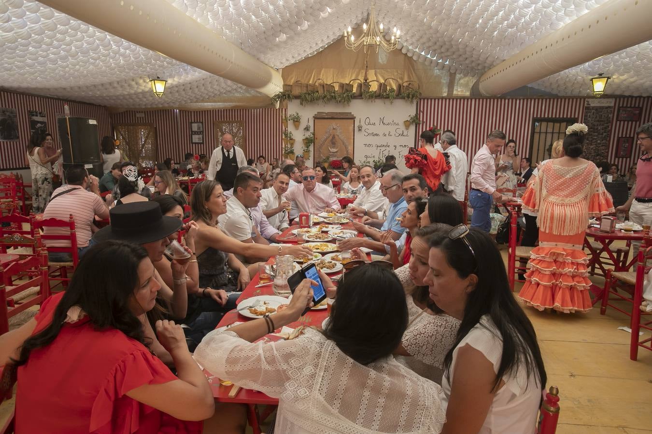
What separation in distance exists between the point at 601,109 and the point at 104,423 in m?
13.5

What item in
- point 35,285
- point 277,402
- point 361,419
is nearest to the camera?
point 361,419

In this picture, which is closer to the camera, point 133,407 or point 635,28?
point 133,407

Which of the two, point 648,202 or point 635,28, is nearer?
point 635,28

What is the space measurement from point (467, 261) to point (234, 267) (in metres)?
2.49

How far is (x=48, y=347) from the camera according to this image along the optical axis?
1357 millimetres

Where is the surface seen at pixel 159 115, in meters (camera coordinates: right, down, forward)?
(-5.44, -3.31, 13.58)

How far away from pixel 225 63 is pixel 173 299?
569cm

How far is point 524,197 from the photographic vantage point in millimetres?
4492

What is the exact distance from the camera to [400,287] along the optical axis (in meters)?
1.29

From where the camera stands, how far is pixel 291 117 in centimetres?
1221

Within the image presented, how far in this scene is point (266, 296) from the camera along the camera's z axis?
7.77 feet

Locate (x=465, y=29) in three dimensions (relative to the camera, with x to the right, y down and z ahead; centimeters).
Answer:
(289, -390, 859)

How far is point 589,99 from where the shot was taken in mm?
11422

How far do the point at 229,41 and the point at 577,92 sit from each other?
918 centimetres

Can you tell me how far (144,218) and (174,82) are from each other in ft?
30.6

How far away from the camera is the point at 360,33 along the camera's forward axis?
502 inches

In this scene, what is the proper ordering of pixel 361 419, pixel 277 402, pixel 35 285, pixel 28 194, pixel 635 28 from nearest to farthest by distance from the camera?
1. pixel 361 419
2. pixel 277 402
3. pixel 35 285
4. pixel 635 28
5. pixel 28 194

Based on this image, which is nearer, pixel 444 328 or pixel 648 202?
pixel 444 328

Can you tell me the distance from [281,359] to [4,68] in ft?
26.6

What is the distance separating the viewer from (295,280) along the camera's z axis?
6.46ft

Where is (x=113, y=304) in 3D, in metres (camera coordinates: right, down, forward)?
(-0.73, 0.30, 1.42)

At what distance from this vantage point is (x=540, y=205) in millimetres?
4301
